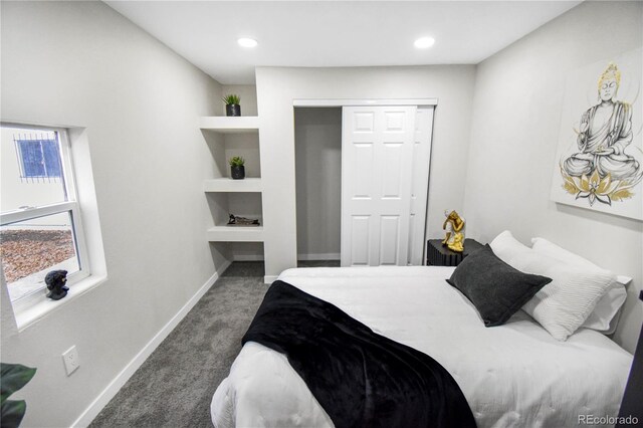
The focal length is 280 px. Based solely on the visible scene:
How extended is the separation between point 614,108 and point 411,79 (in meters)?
1.81

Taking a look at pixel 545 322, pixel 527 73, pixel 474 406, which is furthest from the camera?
pixel 527 73

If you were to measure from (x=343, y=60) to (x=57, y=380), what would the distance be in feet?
10.3

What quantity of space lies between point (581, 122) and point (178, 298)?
3336 mm

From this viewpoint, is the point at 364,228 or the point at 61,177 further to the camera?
the point at 364,228

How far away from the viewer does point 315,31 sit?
2.11 meters

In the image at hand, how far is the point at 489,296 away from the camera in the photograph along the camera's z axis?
5.21ft

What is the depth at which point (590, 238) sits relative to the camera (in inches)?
64.3

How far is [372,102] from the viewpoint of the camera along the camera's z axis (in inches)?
118

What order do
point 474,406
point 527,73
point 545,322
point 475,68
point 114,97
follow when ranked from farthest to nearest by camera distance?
point 475,68 > point 527,73 > point 114,97 > point 545,322 > point 474,406

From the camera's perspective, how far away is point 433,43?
2344mm

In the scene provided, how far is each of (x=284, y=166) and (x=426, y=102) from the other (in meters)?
1.68

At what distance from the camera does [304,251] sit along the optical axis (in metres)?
4.05

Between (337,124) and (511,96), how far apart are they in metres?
1.94

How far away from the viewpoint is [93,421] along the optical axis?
5.24ft

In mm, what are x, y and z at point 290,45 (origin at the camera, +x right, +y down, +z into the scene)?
(-263, -1442, 2367)

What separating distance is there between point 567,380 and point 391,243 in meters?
2.20

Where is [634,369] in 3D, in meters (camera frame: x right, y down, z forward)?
(1.15, 0.57, 1.01)

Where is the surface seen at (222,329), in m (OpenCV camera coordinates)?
(-0.88, 1.02, 2.46)

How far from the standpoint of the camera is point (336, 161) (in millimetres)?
3770

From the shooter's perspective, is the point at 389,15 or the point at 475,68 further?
the point at 475,68

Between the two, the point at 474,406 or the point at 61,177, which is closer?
the point at 474,406

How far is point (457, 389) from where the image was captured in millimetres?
1188
